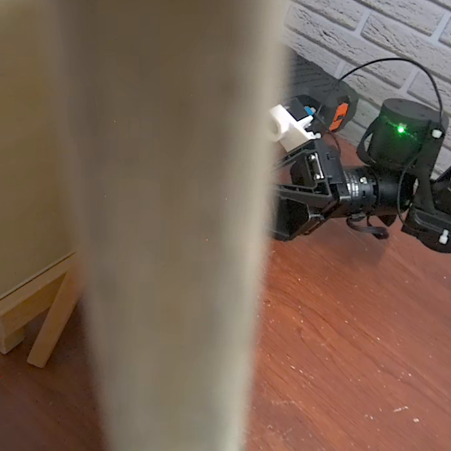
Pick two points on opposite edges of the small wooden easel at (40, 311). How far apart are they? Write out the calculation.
Physical span ≈ 4.8 cm
Edges: (23, 283), (59, 340)
Apparent span = √((59 - 23)² + (340 - 283)²) = 67 px
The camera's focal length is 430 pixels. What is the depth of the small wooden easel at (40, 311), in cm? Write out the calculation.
Depth = focal length · physical span / apparent span = 430 · 4.8 / 67 = 30.8 cm
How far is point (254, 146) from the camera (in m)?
0.061
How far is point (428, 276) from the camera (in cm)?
53.5
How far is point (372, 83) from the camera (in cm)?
77.9
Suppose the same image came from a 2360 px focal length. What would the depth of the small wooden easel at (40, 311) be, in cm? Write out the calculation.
Depth = focal length · physical span / apparent span = 2360 · 4.8 / 67 = 169.1 cm
